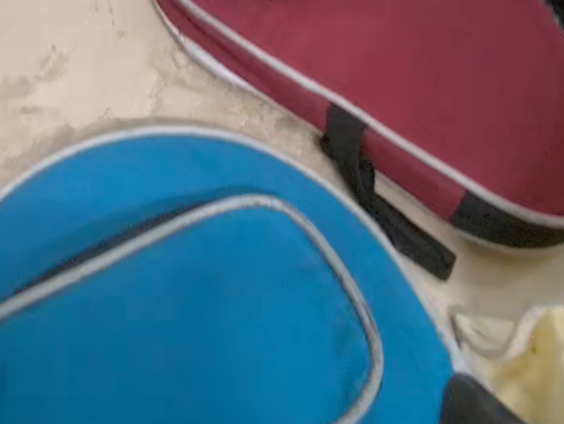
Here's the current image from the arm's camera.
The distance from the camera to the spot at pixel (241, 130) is 254 mm.
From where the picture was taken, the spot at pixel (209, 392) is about 170 mm away.
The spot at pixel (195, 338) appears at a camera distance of 175 mm.
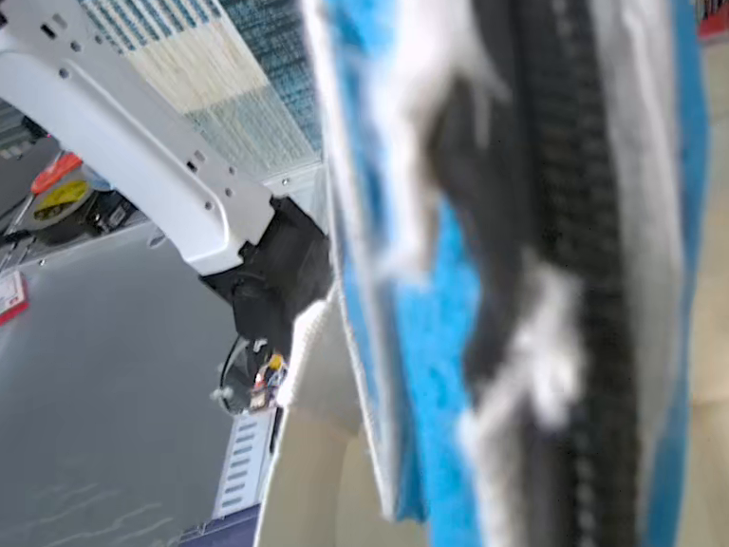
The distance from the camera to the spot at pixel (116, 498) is 649 mm.
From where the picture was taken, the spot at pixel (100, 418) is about 729 mm away.
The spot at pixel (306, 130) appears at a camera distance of 867 mm.
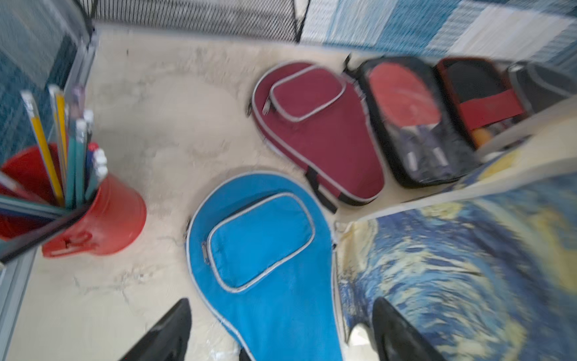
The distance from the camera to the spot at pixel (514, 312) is 153 mm.
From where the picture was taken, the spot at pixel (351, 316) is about 309 mm away.
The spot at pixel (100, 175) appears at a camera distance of 189 mm.
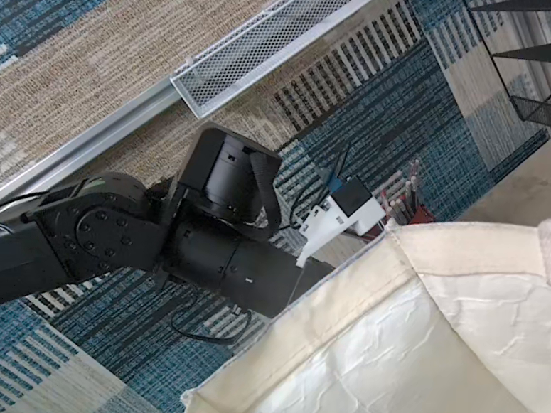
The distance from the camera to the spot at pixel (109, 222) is 401 mm.
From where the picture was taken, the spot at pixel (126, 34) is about 698 mm away.
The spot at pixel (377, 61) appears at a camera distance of 745 mm.
